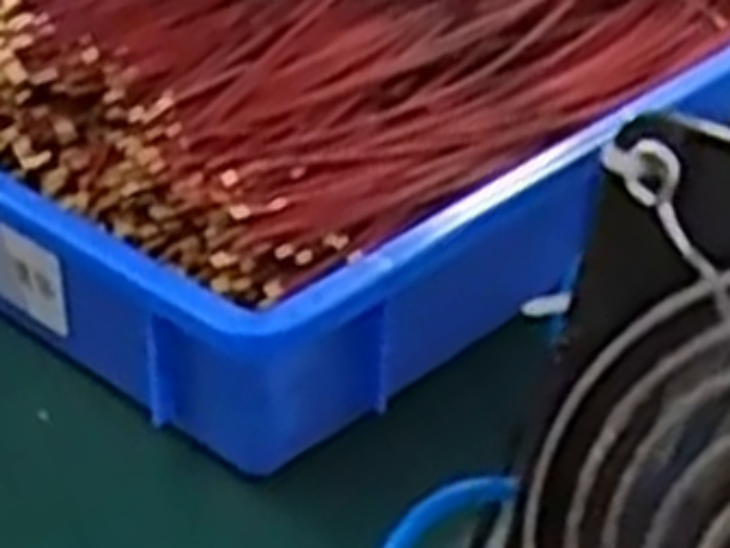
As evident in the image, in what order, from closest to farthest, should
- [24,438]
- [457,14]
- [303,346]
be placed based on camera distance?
[303,346]
[24,438]
[457,14]

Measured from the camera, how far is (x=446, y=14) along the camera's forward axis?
0.69 metres

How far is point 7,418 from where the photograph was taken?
0.63 meters

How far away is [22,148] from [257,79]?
0.10 meters

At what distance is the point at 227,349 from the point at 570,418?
1.047 ft

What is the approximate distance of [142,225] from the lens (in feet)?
1.99

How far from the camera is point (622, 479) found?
246 mm

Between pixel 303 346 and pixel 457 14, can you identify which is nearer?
pixel 303 346

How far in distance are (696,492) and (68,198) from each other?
42.4 centimetres

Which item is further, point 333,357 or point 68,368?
point 68,368

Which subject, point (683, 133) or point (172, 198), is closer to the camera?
point (683, 133)

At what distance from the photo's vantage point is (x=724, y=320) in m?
0.23

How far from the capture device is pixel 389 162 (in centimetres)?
63.0

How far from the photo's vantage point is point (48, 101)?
25.09 inches

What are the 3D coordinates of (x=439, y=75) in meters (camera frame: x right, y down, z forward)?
(0.031, -0.082, 0.672)

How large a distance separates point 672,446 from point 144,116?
40.0 centimetres

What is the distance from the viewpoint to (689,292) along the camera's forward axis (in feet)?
0.76

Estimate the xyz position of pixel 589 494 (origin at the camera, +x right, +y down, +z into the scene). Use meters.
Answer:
(0.033, 0.033, 0.249)

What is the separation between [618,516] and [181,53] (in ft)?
1.36

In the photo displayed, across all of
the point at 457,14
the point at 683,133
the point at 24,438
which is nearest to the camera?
the point at 683,133

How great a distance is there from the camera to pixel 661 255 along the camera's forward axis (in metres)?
0.23

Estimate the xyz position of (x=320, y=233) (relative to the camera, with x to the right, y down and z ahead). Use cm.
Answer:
(-1.6, -1.5, 59.9)

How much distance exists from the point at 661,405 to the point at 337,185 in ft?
1.24
